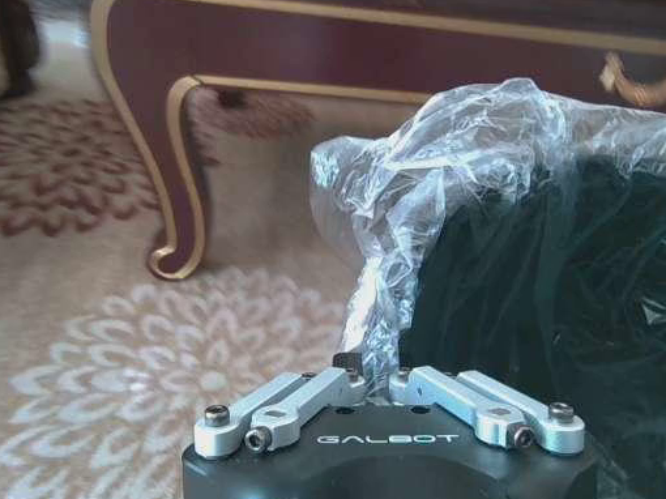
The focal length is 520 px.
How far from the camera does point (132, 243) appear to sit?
0.811 meters

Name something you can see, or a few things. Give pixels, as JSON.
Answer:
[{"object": "crinkled liner", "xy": [447, 184]}]

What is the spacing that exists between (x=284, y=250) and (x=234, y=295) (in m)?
0.131

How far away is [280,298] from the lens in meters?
0.746

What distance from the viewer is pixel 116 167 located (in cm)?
99.2

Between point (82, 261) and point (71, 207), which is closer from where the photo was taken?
point (82, 261)

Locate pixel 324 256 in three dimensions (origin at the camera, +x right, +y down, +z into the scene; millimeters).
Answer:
(-14, 12, 836)

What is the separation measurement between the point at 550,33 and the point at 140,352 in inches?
24.20

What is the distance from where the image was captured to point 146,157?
25.30 inches

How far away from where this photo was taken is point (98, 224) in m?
0.842

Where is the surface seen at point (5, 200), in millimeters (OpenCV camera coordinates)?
(-550, -82, 865)

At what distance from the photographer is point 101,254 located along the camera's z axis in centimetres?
78.3

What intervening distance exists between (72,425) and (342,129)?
911mm

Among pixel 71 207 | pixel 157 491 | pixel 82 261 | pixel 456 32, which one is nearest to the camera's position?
pixel 157 491

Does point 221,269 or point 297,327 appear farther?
point 221,269

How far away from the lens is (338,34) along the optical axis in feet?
1.829

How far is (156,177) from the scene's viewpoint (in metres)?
0.662

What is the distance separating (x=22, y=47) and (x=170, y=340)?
87.8cm
